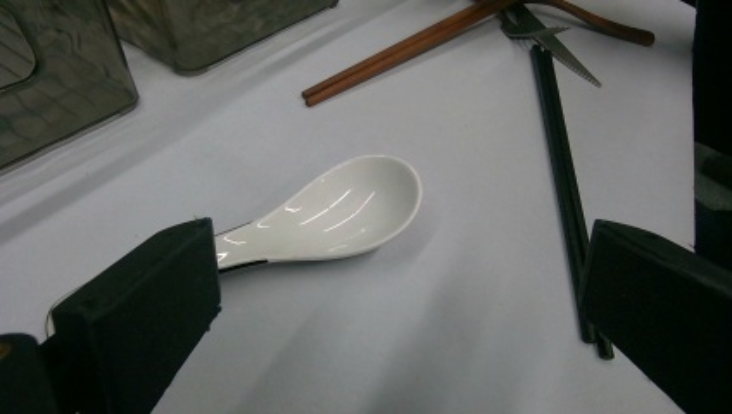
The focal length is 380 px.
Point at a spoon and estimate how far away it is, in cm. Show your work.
Location: (332, 211)
Opposite edges: (263, 261), (415, 172)
Size in pixels = √((415 - 263)² + (261 - 172)²) = 176 px
Actual size ≈ 6.9 cm
Depth = focal length · actual size / size in pixels = 380 · 6.9 / 176 = 14.9 cm
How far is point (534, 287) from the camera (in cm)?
15.8
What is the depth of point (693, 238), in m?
0.191
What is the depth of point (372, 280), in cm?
14.8
